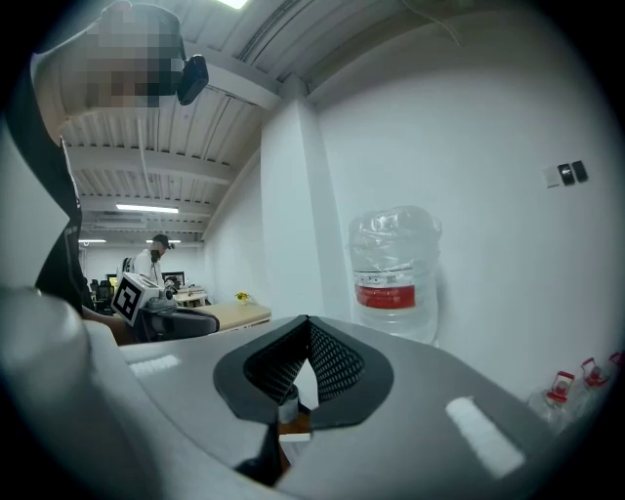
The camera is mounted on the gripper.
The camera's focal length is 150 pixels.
Which one is less deep in the scene, pixel <187, 235> or pixel <278, 120>? Tell me briefly. Closer: pixel <278, 120>
Of pixel <401, 158> and pixel <237, 326>, which sits deeper in the scene? Answer in a sentence. The more distant is pixel <237, 326>.
Can you tell if pixel <339, 281> is closer to the camera than pixel <179, 269>? Reply YES or NO. YES
depth of pixel <285, 160>
Tell me briefly. Somewhere near 93.2 centimeters.
If you stretched a string from pixel <285, 160> straight to pixel <187, 235>, how long would it be? Tell me briefly. approx 532.1 centimeters
